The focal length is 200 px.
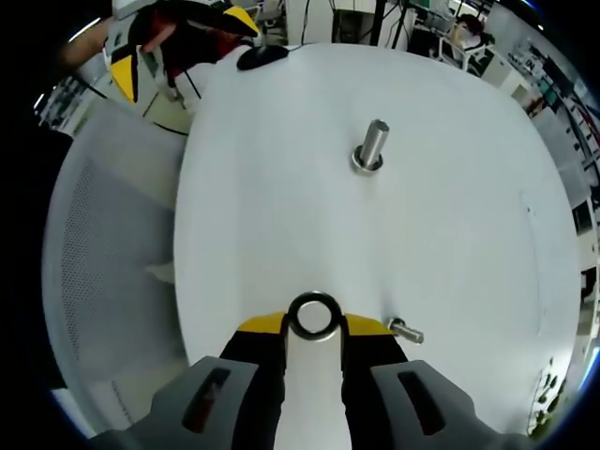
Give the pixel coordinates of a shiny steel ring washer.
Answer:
(313, 297)

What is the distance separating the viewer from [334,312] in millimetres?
122

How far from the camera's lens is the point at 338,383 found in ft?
0.497

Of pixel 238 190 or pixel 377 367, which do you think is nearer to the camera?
pixel 377 367

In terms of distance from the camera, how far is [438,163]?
215mm

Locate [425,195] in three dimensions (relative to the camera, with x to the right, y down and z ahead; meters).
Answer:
(0.139, -0.040, 0.202)

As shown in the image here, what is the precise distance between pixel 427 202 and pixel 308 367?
218 millimetres

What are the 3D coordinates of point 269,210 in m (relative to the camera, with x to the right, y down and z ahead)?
(-0.038, -0.020, 0.201)

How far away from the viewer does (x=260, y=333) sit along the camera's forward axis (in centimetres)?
7.9

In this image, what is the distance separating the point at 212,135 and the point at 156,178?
0.098 m

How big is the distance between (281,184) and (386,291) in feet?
0.505

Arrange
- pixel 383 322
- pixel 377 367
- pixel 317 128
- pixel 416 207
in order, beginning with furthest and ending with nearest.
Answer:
1. pixel 317 128
2. pixel 416 207
3. pixel 383 322
4. pixel 377 367

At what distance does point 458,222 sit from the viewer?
0.632 feet

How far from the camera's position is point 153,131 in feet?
0.616

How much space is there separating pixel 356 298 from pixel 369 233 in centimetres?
6.5

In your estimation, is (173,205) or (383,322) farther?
(173,205)

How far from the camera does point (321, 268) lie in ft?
0.603

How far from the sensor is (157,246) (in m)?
0.189
